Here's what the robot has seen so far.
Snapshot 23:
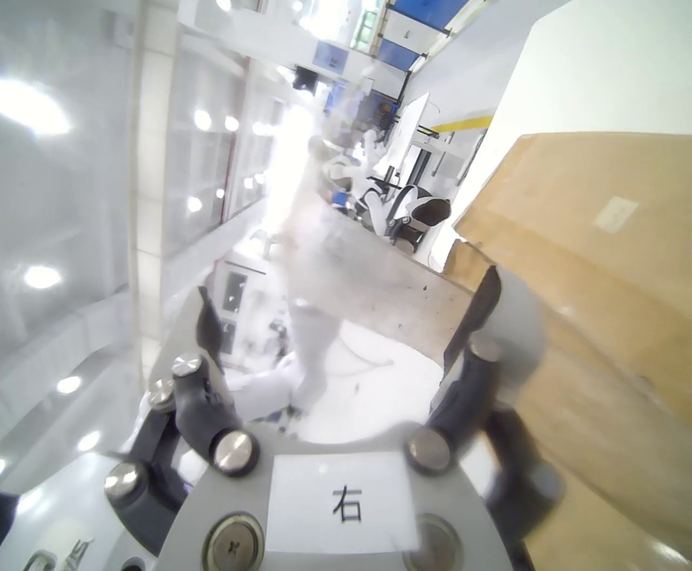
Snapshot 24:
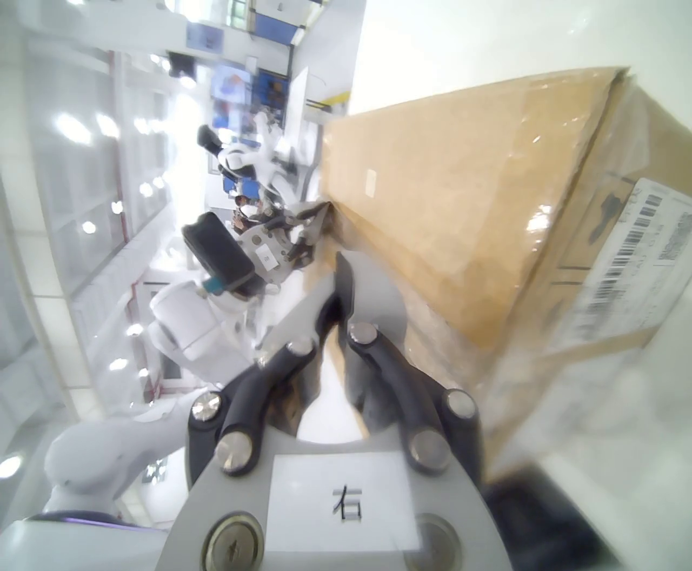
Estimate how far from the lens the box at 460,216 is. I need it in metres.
roughly 0.11 meters
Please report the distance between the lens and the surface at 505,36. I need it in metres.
roughly 0.25 meters
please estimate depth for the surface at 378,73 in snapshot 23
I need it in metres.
roughly 5.44 meters
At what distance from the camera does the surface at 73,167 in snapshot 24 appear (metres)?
roughly 4.26 meters
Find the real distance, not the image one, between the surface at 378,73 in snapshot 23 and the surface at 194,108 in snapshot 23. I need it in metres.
roughly 3.87 meters
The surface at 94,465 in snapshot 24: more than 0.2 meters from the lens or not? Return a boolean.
true
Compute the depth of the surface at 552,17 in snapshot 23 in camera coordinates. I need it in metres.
roughly 0.46 meters
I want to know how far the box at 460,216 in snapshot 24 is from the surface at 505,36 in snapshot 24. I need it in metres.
roughly 0.30 meters
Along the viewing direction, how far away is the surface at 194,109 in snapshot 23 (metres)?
roughly 4.87 meters
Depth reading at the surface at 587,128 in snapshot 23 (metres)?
roughly 0.35 meters
